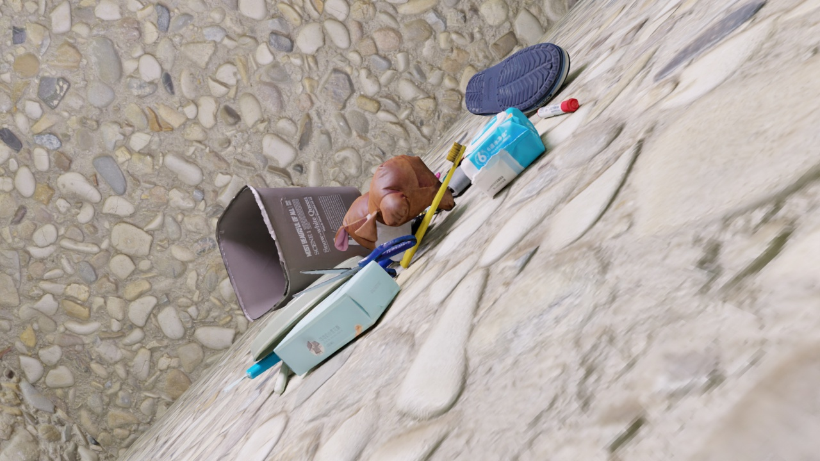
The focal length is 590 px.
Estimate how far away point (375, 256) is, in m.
0.728
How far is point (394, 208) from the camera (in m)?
0.774
